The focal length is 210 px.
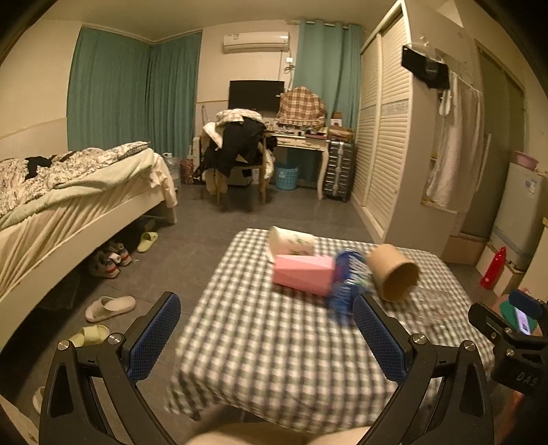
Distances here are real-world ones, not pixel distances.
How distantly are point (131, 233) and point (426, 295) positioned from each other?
182.0 cm

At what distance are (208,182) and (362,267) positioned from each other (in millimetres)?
1989

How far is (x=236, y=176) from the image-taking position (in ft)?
8.051

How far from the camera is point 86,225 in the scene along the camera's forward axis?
0.764 meters

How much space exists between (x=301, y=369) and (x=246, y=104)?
2.917 metres

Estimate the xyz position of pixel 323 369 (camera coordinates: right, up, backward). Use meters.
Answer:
(0.072, -0.171, -0.220)

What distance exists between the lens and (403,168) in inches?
42.76

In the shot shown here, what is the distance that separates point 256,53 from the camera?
2069mm

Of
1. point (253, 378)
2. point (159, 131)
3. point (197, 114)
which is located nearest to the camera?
point (253, 378)

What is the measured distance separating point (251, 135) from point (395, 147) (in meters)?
1.128

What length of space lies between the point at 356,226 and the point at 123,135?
330.9cm

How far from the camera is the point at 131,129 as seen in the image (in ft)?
8.055

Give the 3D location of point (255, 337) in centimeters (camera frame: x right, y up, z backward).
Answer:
(-1.5, -14.1, -26.6)

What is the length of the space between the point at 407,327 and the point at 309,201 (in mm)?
2148

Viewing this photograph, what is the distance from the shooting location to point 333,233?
1.711 metres

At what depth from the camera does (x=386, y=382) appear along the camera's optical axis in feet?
0.626

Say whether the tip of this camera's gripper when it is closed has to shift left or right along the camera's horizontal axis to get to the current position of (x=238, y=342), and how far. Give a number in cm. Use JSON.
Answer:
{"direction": "left", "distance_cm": 3.8}

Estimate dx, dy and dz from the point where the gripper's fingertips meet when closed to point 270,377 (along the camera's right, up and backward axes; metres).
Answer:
(0.005, -0.136, -0.079)

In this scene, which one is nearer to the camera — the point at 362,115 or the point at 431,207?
the point at 431,207

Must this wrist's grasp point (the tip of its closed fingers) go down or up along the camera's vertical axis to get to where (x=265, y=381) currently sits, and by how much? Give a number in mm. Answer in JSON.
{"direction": "down", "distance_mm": 138}

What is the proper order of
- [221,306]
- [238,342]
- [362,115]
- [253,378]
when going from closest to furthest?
[253,378], [238,342], [221,306], [362,115]

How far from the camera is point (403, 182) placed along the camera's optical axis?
3.699 ft

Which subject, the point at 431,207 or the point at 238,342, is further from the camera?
the point at 431,207

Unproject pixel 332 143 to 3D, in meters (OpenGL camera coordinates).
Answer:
(0.740, 1.018, -2.127)

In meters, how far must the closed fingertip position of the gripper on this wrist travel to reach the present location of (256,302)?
0.208

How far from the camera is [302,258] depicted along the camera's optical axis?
34.9 centimetres

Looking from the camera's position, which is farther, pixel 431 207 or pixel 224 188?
pixel 224 188
